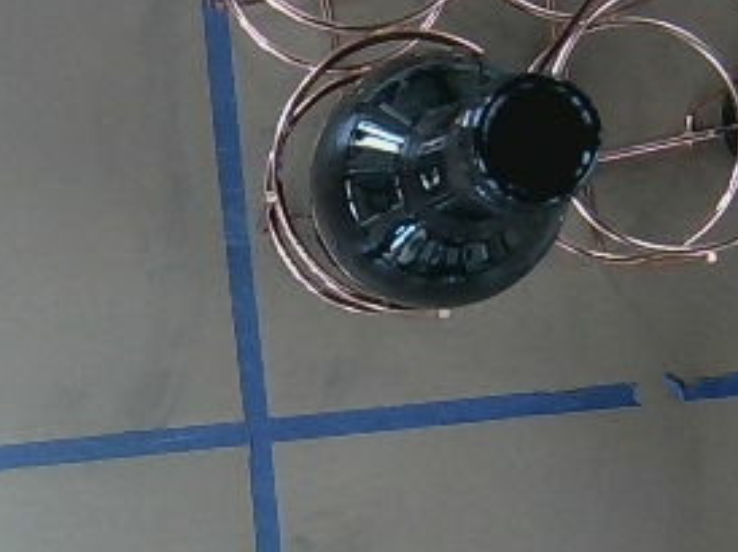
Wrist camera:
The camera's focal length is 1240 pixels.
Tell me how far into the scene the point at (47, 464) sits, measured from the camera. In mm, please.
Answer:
It's roughly 492 mm from the lens.
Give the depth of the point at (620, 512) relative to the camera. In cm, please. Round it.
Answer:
That's 52 cm.
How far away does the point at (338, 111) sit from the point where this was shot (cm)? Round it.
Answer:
36 cm from the camera.
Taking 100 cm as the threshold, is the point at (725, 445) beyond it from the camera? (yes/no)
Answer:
no
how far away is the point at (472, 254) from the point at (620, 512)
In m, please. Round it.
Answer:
Best guess: 0.22 m.
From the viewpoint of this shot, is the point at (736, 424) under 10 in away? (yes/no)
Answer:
no
